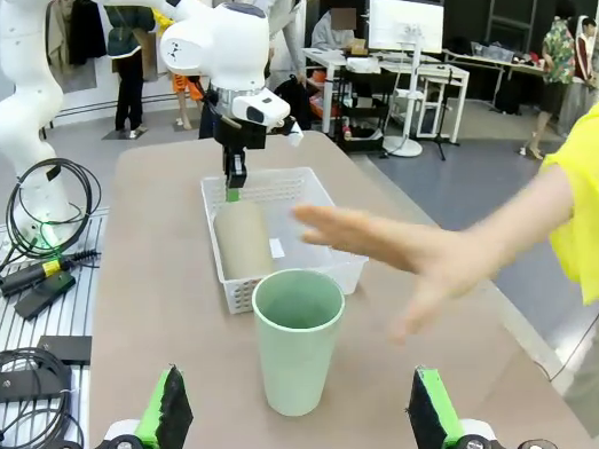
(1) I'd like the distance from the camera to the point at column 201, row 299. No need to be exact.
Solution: 60 centimetres
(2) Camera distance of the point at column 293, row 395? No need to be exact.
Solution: 42 centimetres
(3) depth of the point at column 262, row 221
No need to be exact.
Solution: 63 centimetres
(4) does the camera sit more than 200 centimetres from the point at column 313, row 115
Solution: Yes
